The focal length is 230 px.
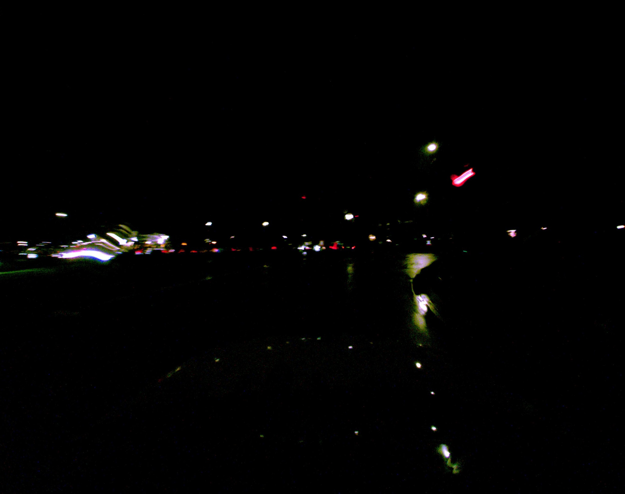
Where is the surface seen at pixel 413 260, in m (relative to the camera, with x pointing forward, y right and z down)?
(18.12, 7.51, 1.16)

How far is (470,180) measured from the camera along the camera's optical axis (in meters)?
4.82

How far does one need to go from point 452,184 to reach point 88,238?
49.0 meters

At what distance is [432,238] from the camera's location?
4525 cm

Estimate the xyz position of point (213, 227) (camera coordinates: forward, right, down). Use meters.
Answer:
(27.29, -12.00, -2.07)

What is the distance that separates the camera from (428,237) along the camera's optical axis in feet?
149

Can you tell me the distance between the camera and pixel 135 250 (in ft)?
189

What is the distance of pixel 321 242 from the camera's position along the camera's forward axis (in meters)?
45.7

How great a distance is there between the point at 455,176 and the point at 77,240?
49.3m

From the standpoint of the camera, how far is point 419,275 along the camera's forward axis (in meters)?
9.82

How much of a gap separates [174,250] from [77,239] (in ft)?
96.3

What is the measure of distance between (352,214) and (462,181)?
4102 centimetres

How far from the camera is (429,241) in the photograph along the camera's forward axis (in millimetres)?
45457

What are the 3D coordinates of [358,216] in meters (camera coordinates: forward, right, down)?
(45.43, 8.14, -5.54)

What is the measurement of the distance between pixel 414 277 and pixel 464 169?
234 inches

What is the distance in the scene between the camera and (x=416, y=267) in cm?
1445

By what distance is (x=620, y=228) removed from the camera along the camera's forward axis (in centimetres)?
751
